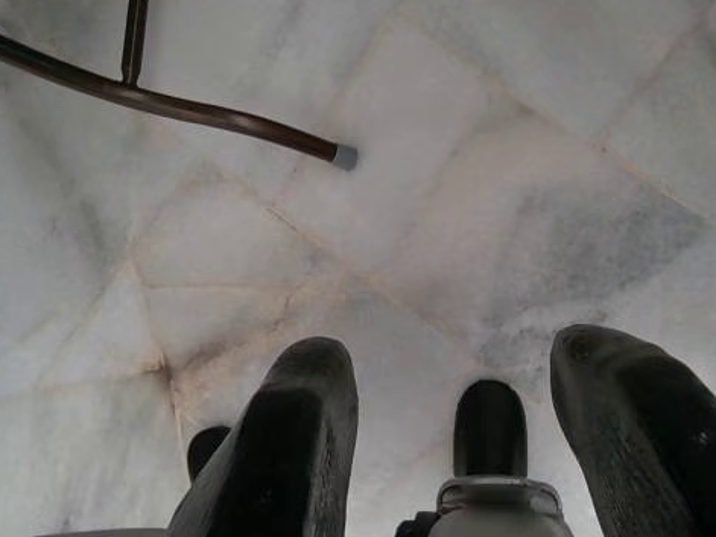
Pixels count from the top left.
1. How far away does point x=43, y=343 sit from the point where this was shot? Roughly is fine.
Depth: 75 cm.
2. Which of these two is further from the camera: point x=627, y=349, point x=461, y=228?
I think point x=461, y=228.
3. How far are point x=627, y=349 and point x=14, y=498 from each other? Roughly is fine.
Approximately 81 cm.
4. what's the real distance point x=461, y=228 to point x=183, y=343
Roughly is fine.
Roughly 34 cm in a straight line.
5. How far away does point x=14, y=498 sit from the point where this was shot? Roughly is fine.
Somewhere near 72 cm.
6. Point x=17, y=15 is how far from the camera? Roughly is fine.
That's 85 cm.
